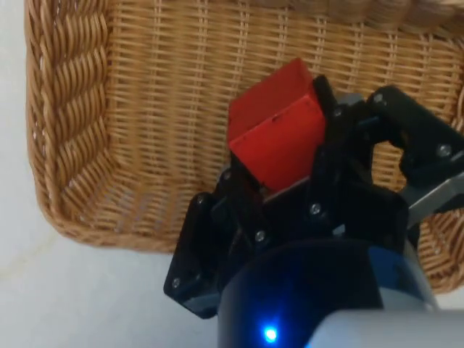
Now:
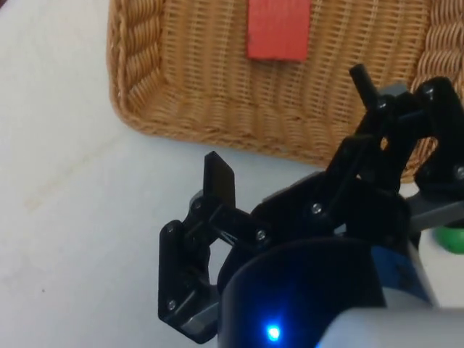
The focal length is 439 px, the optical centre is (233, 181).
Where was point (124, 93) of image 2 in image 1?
[56, 194]
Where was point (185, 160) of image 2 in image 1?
[148, 257]
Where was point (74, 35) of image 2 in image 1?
out of view
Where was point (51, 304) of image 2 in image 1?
out of view
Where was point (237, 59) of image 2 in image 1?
[211, 135]
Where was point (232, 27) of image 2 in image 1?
[203, 95]
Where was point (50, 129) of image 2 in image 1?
out of view
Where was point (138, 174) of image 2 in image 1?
[87, 276]
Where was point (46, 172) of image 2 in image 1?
out of view
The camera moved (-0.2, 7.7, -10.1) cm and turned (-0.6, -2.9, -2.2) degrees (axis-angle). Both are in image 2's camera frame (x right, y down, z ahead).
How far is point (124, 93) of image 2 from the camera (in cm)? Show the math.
In image 1: (56, 194)
Lens distortion: small
Without the rotation = (56, 194) rotated by (0.6, 2.9, 2.2) degrees = (81, 183)
Disparity in y = 183 − 93 = 90 px
Pixels from centre = 183 − 181 = 2 px
Depth = (focal length × move down − pixels from centre × move ahead) ÷ disparity = (439 × 7.7 − 2 × (-10.1)) ÷ 90 = (3380.3 − (-20.2)) ÷ 90 = 3400.5 ÷ 90 = 37.8 cm
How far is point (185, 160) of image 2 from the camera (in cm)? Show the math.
In image 1: (148, 257)
Lens distortion: small
Without the rotation = (148, 257) rotated by (0.6, 2.9, 2.2) degrees = (168, 249)
Disparity in y = 249 − 160 = 89 px
Pixels from centre = 249 − 181 = 68 px
Depth = (focal length × move down − pixels from centre × move ahead) ÷ disparity = (439 × 7.7 − 68 × (-10.1)) ÷ 89 = (3380.3 − (-686.8)) ÷ 89 = 4067.1 ÷ 89 = 45.7 cm
